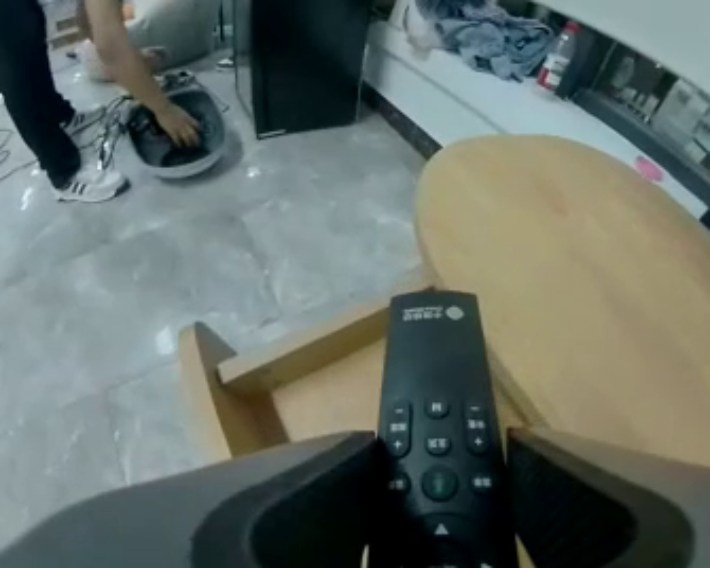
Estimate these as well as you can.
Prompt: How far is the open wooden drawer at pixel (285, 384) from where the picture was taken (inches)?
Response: 11.4

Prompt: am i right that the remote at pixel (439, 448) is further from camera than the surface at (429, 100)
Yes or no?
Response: No

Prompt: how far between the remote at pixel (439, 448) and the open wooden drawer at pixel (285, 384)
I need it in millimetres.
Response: 217

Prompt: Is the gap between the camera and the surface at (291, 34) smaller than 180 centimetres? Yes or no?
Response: Yes

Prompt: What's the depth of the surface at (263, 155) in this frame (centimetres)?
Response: 104.4

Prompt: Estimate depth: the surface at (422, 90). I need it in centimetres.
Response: 97.6

